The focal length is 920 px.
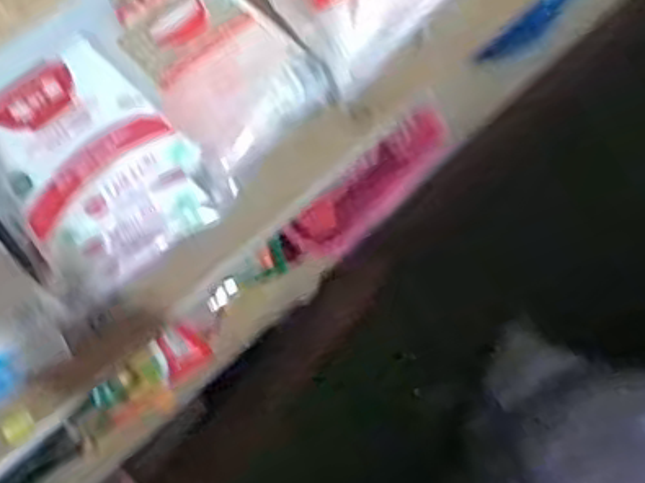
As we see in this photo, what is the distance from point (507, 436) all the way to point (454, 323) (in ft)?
0.505

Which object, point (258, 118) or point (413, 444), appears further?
point (413, 444)

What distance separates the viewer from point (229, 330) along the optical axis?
100.3 cm

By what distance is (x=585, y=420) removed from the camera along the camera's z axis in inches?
51.37

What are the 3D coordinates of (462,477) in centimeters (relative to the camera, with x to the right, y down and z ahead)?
(16.8, 30.3, 132.2)

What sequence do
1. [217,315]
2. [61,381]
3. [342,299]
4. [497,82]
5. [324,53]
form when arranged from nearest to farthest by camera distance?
1. [61,381]
2. [324,53]
3. [217,315]
4. [497,82]
5. [342,299]

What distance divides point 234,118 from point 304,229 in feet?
1.367

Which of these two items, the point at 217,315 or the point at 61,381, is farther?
the point at 217,315

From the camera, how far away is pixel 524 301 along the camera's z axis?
1319 mm

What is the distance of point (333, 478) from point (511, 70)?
583 mm

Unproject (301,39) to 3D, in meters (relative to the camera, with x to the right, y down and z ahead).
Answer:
(-0.015, -0.143, 0.655)

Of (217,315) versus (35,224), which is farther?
(217,315)

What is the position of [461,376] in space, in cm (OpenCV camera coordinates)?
(17.2, 17.6, 134.4)

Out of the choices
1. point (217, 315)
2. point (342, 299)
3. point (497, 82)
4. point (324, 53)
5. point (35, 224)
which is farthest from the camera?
point (342, 299)

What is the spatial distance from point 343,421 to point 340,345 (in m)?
0.104

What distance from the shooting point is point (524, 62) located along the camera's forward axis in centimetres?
119.8

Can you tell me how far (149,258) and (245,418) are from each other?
0.730m

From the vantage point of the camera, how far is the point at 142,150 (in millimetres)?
554

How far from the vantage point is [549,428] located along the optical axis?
1312 mm

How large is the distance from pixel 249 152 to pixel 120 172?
0.390 feet

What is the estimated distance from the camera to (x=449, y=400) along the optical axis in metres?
1.342

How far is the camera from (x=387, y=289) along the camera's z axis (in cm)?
135.6

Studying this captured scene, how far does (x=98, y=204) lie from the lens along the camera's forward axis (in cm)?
54.0
